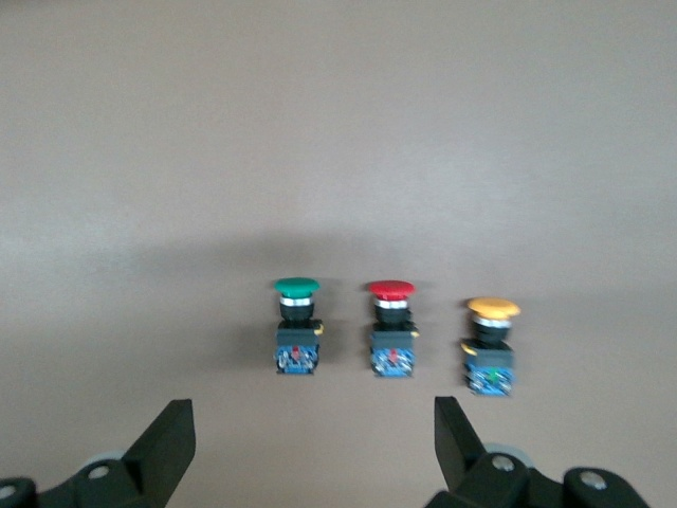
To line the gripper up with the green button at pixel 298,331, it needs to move 2 cm to the left.
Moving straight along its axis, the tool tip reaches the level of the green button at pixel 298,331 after 17 cm.
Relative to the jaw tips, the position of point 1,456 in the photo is lower.
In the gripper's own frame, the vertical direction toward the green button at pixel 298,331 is down.
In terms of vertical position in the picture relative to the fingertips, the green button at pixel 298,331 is further up.
